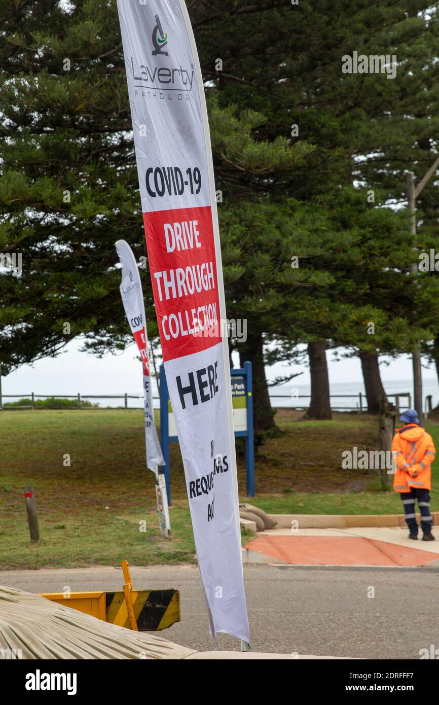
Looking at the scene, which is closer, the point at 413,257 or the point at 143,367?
the point at 143,367

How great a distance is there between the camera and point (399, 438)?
36.9ft

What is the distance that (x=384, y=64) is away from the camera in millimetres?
17750

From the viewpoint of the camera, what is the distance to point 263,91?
18.3 m

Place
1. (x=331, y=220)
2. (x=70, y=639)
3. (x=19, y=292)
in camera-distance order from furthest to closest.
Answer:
(x=331, y=220) → (x=19, y=292) → (x=70, y=639)

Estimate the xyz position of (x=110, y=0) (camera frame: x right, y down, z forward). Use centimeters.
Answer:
(-221, -714, 1427)

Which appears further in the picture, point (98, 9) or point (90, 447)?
point (90, 447)

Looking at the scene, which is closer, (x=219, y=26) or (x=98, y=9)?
(x=98, y=9)

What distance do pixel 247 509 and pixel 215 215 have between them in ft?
27.0

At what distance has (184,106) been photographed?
4.50m

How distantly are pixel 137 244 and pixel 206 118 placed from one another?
39.4ft

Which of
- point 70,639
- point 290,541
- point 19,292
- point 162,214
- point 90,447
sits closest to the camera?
point 70,639

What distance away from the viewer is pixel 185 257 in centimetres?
441

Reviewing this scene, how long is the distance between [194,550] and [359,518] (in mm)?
3800

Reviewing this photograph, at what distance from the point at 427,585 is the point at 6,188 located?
9612mm

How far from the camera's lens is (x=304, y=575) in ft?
30.0

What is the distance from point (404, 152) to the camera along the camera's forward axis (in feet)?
87.8

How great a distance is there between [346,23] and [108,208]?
764 cm

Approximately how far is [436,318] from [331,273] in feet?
9.22

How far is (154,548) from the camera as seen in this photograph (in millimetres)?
10086

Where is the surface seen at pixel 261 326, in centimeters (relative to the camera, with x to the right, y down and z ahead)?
(99, -60, 1642)

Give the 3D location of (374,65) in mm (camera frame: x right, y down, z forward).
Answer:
(4057, -7498, 18344)

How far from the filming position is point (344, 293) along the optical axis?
17281mm
